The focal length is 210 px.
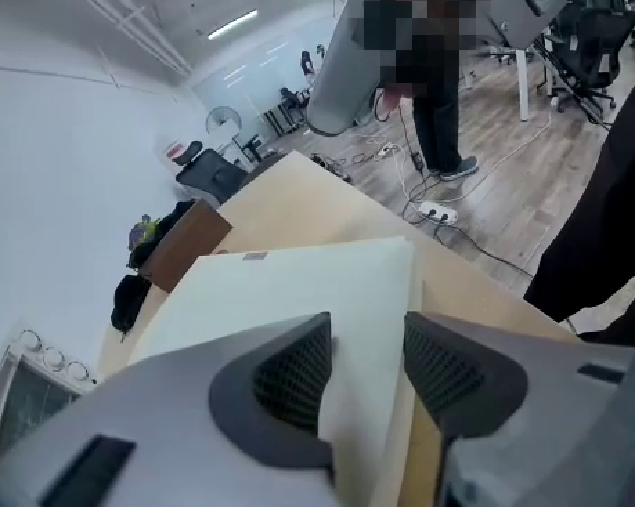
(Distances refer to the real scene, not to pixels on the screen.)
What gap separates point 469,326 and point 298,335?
0.07 m

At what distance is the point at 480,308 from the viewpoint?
12.7cm

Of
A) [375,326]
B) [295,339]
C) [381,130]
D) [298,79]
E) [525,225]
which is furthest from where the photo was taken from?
[298,79]

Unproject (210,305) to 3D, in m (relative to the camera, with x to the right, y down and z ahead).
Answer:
(-0.094, 0.048, 0.184)

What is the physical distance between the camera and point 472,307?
131mm

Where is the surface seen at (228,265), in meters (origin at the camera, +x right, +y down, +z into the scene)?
(-0.087, 0.014, 0.207)

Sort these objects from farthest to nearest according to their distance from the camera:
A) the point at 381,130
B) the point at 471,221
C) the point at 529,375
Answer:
the point at 381,130, the point at 471,221, the point at 529,375

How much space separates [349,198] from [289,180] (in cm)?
22.6

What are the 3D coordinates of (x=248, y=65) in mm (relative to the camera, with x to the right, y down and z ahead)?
(-1718, -3892, 3395)

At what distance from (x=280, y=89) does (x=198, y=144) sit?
3232mm

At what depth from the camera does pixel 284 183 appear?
47.8cm

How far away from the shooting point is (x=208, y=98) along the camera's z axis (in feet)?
11.98

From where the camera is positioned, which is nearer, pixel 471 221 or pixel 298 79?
pixel 471 221

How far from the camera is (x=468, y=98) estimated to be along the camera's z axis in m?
1.52

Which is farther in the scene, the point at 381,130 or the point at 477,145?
the point at 381,130

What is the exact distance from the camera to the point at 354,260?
0.14 m

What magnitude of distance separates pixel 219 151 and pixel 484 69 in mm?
4330

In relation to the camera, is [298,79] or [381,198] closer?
[381,198]

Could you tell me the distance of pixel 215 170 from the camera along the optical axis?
73.73 inches

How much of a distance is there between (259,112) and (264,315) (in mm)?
5156

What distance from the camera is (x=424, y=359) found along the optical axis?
0.264 feet

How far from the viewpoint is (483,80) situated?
1558 millimetres

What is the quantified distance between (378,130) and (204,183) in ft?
6.45
